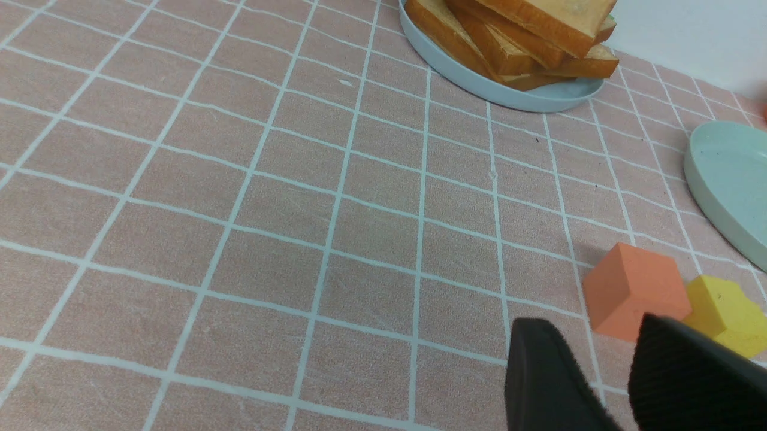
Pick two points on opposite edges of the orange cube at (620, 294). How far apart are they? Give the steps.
Actual size ≈ 4.7 cm
Edge pixels: (588, 310), (676, 268)
Size in the image = √((676 − 588)² + (310 − 268)²) = 98 px
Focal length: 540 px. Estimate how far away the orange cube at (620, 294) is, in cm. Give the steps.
Distance = focal length × actual size / size in the image = 540 × 4.7 / 98 = 25.9 cm
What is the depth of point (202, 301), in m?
0.226
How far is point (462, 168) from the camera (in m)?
0.344
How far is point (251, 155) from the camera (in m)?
0.289
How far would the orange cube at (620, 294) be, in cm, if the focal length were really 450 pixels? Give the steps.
Distance = focal length × actual size / size in the image = 450 × 4.7 / 98 = 21.6 cm
